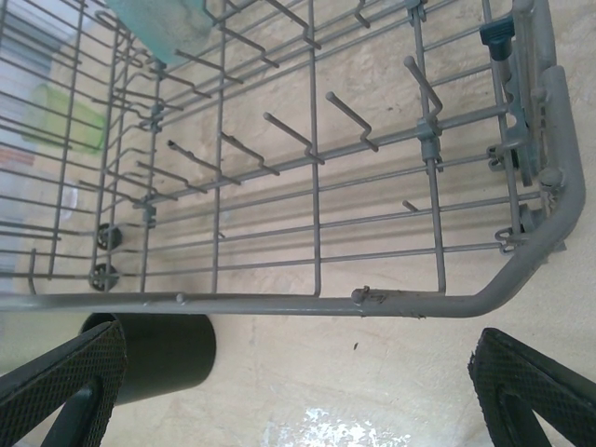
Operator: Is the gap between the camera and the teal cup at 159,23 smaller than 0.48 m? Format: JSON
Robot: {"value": true}
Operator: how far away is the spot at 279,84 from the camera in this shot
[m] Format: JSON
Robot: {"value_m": 0.376}
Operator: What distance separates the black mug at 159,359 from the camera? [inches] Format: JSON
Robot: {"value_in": 12.0}
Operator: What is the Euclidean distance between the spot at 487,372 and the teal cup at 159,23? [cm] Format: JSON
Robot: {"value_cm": 40.1}
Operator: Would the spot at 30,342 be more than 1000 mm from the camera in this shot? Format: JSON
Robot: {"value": false}
